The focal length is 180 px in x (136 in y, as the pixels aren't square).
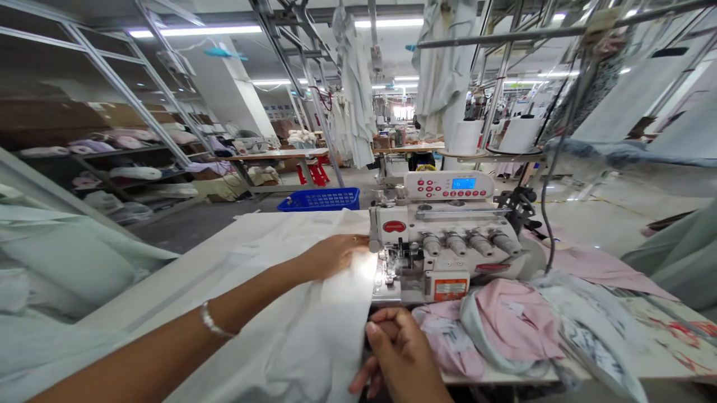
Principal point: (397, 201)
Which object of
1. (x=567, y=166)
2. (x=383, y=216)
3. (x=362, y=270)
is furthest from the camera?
(x=567, y=166)

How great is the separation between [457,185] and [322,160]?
5.077 meters

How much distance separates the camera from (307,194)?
6.880 ft

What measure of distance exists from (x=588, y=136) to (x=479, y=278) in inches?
16.41

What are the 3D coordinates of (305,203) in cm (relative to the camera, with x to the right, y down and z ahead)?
(-109.5, 2.9, 212.9)

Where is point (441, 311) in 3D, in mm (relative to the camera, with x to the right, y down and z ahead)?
(72, 236, 291)

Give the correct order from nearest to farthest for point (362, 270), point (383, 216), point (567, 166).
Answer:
point (383, 216)
point (362, 270)
point (567, 166)

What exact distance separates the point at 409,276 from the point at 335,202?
203.4cm

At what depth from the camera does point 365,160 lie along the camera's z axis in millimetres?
1507

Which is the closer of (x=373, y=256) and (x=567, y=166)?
(x=373, y=256)

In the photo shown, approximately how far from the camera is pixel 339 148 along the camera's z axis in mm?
2738

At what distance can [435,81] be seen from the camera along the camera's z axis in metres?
0.793

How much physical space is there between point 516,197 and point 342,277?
34.6 cm

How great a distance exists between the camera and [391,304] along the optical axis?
26.2 cm

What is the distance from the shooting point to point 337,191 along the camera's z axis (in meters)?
2.058

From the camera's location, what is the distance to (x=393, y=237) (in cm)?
26.4

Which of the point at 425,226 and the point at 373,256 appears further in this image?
the point at 373,256

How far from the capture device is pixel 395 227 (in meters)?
0.259

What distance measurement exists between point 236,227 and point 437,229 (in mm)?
722

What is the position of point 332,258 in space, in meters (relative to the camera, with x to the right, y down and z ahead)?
(-0.095, 0.109, 0.262)

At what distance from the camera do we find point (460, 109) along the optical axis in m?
0.789

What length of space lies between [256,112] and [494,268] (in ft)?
16.751
